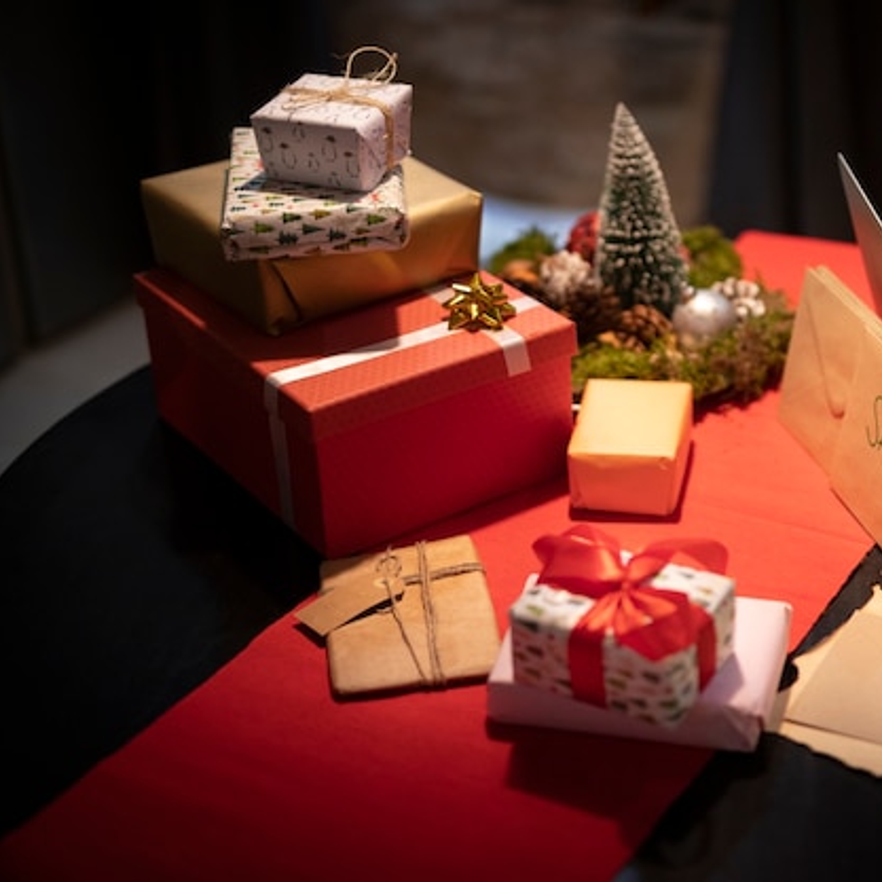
Query: Find the distance between the gift box lid at 362,354 and the camera.
Result: 5.1 feet
Query: Quick one: depth of the spot at 369,713?
Result: 4.6 feet
Query: Estimate the distance from the camera to the pine garland at 650,288.
Result: 5.8 feet
Query: What is the true 3D distance from the gift box lid at 362,354 to the large red gift box at 366,405?
Result: 0.2 feet
Query: Report the depth value at the mustard yellow gift box at 311,276.
Result: 5.1 feet
Query: How far apart, point to point, are the mustard yellow gift box at 311,276 and the pine garland at 650,288?
Result: 1.1 feet
Query: What's the z-distance of the large red gift box at 366,405 from the camera?
Result: 4.9 feet
Query: At what distance from the camera does the spot at 282,622 appear?
Result: 4.8 feet
